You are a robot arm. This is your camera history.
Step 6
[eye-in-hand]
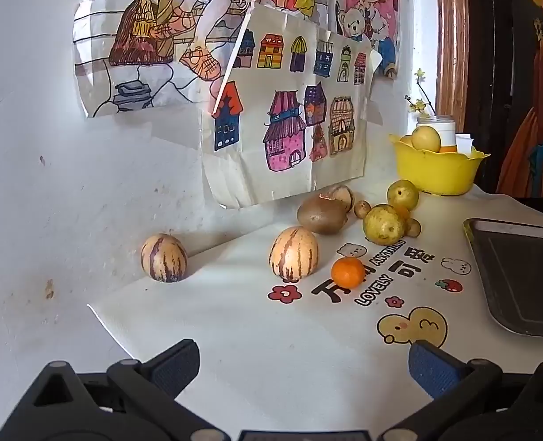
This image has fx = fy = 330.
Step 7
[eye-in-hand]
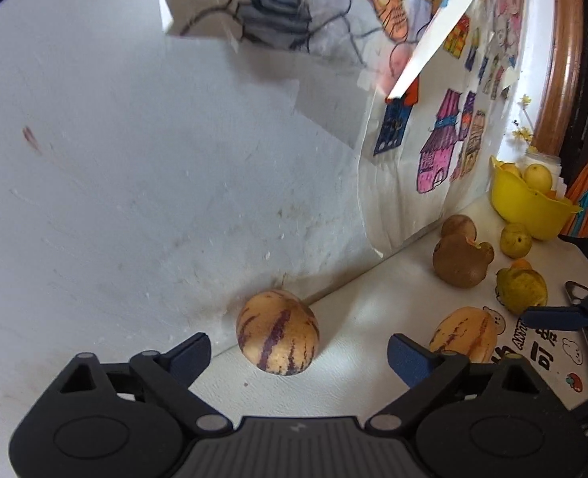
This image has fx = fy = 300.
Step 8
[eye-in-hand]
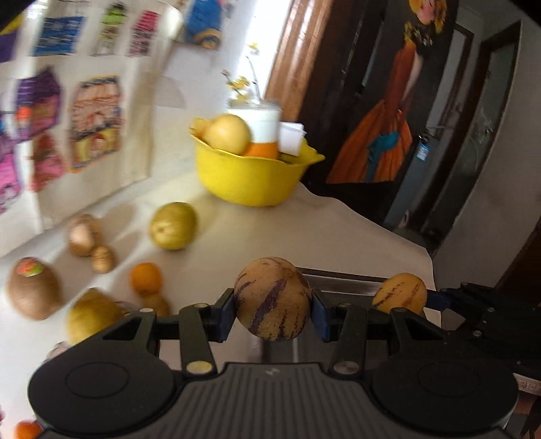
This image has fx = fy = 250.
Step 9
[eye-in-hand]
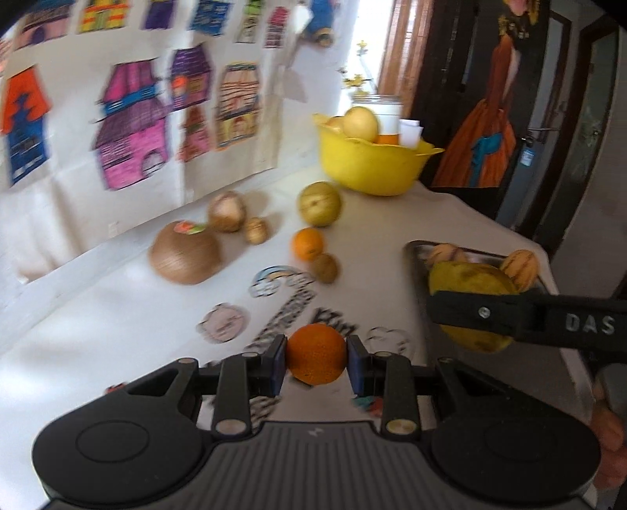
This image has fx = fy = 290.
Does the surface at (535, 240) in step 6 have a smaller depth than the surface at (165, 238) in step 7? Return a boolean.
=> False
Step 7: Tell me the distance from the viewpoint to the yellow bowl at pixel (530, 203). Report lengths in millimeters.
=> 388mm
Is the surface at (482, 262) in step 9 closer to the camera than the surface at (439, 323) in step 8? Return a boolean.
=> False
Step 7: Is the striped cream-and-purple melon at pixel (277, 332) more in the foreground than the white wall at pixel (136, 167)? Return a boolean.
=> False
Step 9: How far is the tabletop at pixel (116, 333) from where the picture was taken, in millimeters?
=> 181mm
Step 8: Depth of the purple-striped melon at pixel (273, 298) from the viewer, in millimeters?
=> 124mm
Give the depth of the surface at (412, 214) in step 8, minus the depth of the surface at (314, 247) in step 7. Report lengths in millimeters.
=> 1924mm
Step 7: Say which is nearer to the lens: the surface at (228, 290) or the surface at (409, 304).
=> The surface at (228, 290)
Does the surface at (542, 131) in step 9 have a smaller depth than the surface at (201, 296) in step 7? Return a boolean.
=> False
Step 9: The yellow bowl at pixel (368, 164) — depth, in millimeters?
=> 388mm
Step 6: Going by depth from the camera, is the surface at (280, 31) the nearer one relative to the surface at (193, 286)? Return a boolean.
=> False
